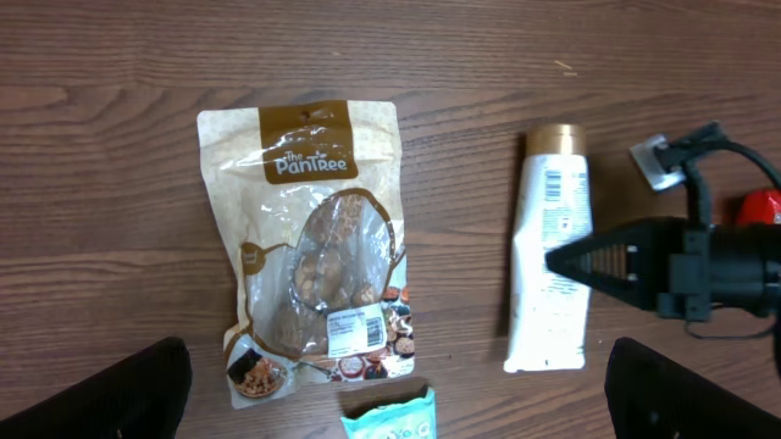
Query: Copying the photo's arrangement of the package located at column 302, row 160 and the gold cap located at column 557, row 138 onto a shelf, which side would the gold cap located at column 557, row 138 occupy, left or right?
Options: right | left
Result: right
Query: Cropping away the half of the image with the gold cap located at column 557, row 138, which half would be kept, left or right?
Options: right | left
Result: left
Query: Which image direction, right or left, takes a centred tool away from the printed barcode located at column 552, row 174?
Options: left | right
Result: left
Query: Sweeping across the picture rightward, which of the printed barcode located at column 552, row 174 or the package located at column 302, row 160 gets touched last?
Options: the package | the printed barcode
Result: the printed barcode
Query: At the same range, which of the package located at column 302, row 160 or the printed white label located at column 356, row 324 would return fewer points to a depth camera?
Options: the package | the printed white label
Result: the printed white label
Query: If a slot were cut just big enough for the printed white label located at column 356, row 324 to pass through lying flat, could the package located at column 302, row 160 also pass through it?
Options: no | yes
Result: no
